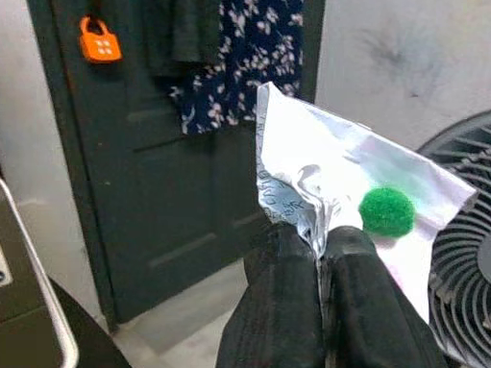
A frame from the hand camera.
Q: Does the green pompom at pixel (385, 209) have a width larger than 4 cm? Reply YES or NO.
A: NO.
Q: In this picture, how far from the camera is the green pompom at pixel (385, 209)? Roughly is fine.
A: 13 cm.
